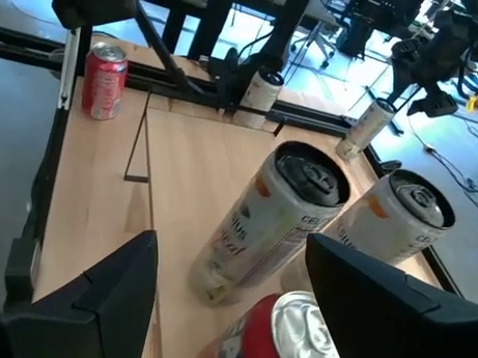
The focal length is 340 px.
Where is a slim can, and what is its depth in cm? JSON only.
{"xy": [293, 197], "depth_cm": 19.5}
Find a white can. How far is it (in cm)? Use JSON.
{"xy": [376, 117], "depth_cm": 74.9}
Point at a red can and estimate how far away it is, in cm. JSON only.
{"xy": [105, 76], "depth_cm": 53.8}
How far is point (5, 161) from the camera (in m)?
1.479
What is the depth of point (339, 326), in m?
0.086
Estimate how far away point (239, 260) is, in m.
0.242
